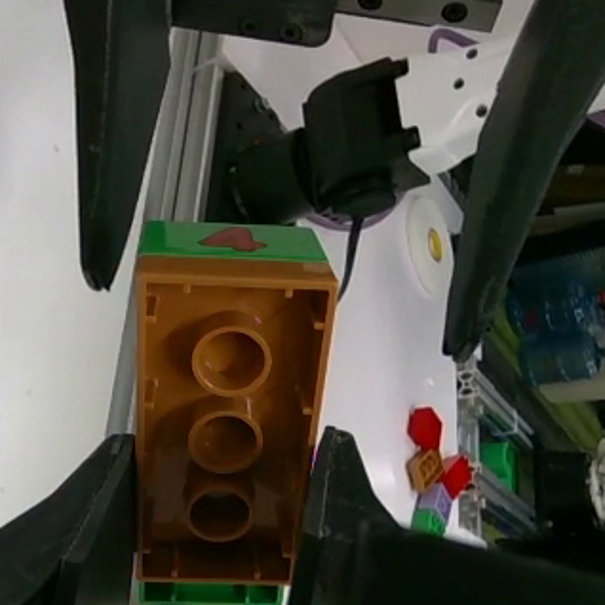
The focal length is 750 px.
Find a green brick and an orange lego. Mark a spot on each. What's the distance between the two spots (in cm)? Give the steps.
Green brick: pixel (282, 244), depth ≈ 13.4 cm
Orange lego: pixel (234, 301), depth ≈ 12.4 cm
Gap across the image ≈ 1.4 cm
Depth gap = 13.4 − 12.4 = 1.0 cm
Total distance = √(gap across the image² + depth gap²) = √(1.4² + 1.0²) = 1.7 cm
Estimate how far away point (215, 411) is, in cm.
12.8
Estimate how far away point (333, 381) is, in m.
0.65
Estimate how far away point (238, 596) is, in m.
0.15
